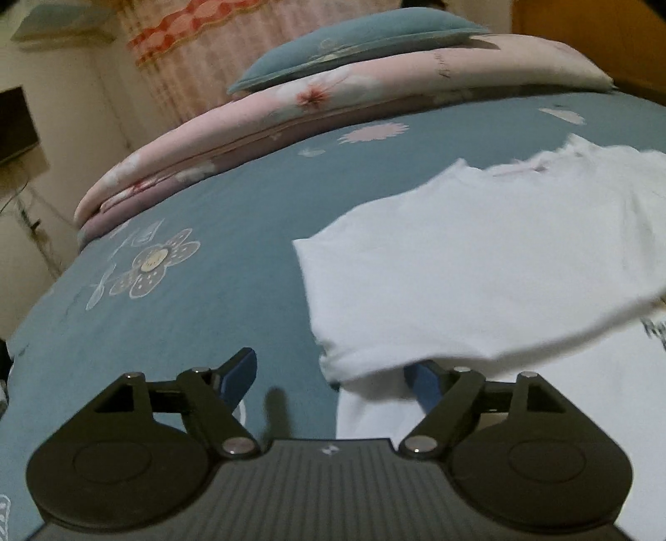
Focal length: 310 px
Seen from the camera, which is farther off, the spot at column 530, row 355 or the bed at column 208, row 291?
bed at column 208, row 291
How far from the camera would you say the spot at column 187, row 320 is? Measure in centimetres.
26.0
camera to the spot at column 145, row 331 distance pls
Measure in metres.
0.272
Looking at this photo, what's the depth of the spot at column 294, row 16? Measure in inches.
62.1
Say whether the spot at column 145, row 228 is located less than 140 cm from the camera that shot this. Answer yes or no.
Yes
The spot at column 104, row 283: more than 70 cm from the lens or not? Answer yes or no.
No
